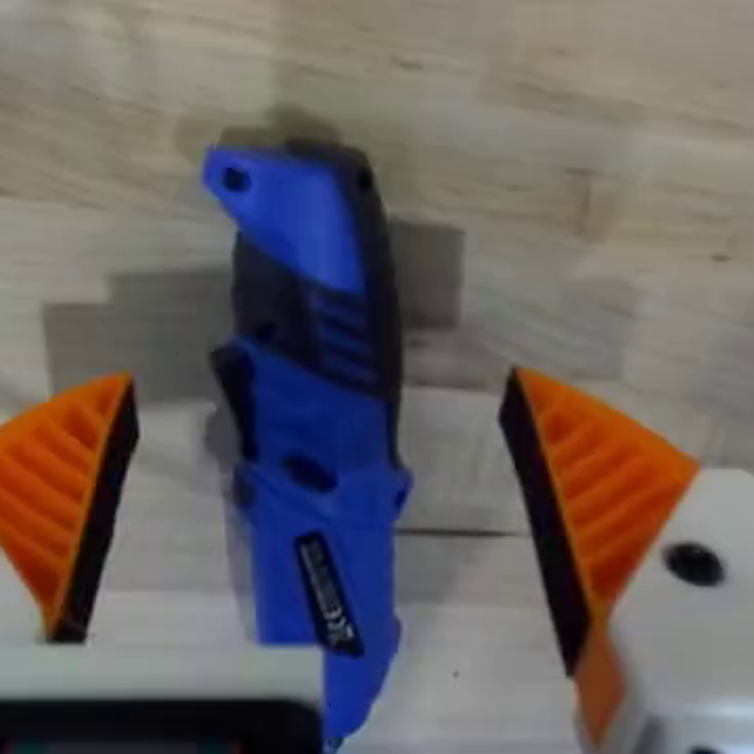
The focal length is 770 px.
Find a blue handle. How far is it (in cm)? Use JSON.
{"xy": [308, 359], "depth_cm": 21.0}
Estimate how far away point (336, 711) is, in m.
0.255
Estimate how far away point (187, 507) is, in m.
0.268
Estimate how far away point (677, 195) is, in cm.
24.8
